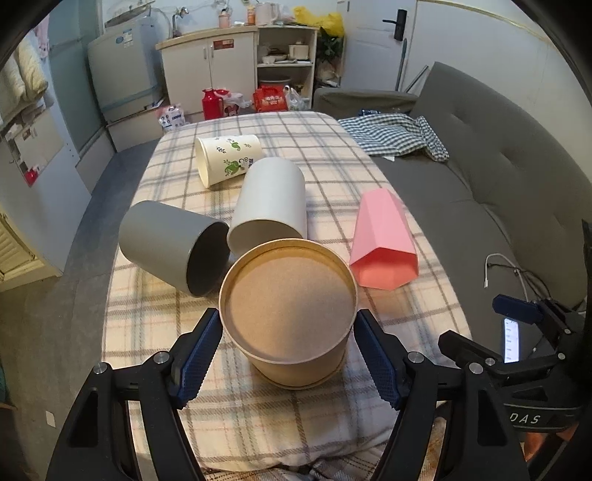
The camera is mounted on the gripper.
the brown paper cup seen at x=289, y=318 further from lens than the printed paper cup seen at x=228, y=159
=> No.
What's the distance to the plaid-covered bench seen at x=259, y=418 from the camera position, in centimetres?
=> I'd estimate 14.6cm.
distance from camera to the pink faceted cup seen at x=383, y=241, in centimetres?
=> 17.7cm from the camera.
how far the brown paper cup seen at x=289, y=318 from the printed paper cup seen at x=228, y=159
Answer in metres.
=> My estimate is 0.225m.
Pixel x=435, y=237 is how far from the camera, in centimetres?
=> 53.0cm, roughly.
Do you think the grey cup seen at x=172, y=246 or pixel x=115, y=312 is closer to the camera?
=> The grey cup seen at x=172, y=246 is in front.
